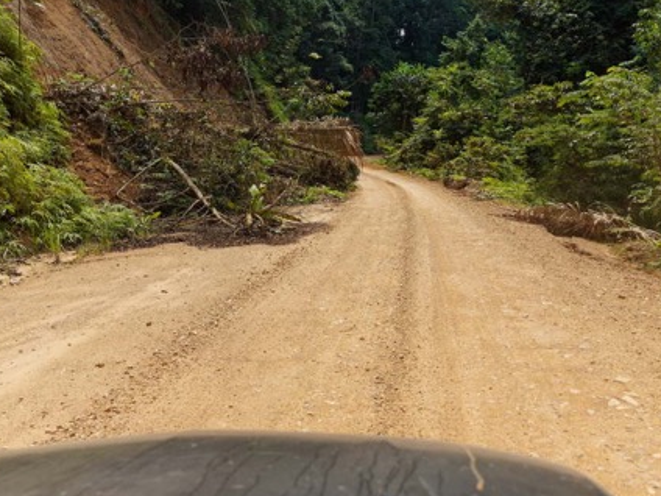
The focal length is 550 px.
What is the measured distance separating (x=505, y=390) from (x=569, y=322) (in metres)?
1.67

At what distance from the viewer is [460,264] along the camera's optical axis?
23.5 ft

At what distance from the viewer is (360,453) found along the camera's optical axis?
4.19 feet

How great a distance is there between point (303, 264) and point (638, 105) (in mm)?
5817

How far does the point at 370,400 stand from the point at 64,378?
210 cm

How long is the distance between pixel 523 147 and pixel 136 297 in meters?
17.0

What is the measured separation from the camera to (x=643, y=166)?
30.3 feet

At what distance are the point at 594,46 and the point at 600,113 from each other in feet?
54.9

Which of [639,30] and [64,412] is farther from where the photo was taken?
[639,30]

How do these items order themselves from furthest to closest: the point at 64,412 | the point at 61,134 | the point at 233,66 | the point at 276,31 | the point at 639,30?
the point at 276,31, the point at 639,30, the point at 233,66, the point at 61,134, the point at 64,412

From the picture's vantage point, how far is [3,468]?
133 centimetres

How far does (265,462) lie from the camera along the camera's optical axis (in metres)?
1.24

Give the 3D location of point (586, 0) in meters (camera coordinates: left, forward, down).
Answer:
(-11.22, 23.41, -10.80)

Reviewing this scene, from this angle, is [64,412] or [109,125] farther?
[109,125]

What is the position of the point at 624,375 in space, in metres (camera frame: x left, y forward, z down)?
(-2.02, 3.70, 0.87)

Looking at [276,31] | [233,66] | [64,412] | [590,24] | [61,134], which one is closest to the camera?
[64,412]

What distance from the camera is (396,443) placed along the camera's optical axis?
4.41 feet

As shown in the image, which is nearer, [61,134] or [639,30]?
[61,134]

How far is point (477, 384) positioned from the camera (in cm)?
364

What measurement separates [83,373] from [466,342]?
9.40 feet

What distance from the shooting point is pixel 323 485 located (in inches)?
43.9

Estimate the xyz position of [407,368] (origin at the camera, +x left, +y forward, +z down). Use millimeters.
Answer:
(-555, 3912, 863)

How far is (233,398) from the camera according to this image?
11.5 feet
